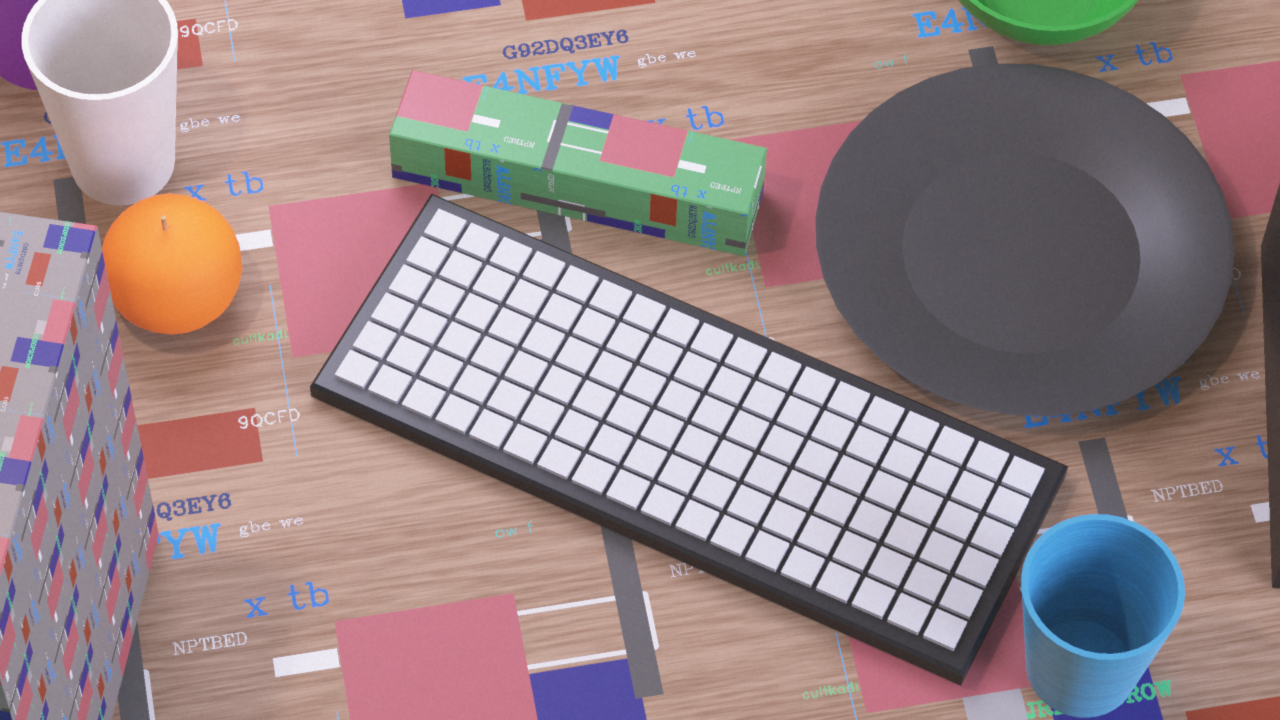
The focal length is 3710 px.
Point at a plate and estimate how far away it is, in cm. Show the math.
Position in the image: (1024, 239)
Edge pixels: (816, 240), (1233, 240)
Apparent span = 1233 - 816 = 417 px
True span ≈ 21.4 cm
Distance = focal length · true span / apparent span = 3710 · 21.4 / 417 = 190.4 cm
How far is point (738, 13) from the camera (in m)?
1.995
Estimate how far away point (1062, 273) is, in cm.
190.9
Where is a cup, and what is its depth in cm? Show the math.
Position in the image: (107, 59)
Edge pixels: (43, 102), (175, 102)
Apparent span = 175 - 43 = 132 px
True span ≈ 6.7 cm
Distance = focal length · true span / apparent span = 3710 · 6.7 / 132 = 188.3 cm
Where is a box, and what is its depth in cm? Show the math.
Position in the image: (577, 162)
Edge pixels: (394, 121), (759, 203)
Apparent span = √((759 - 394)² + (203 - 121)²) = 374 px
True span ≈ 19.3 cm
Distance = focal length · true span / apparent span = 3710 · 19.3 / 374 = 191.5 cm
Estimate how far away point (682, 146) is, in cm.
190.0
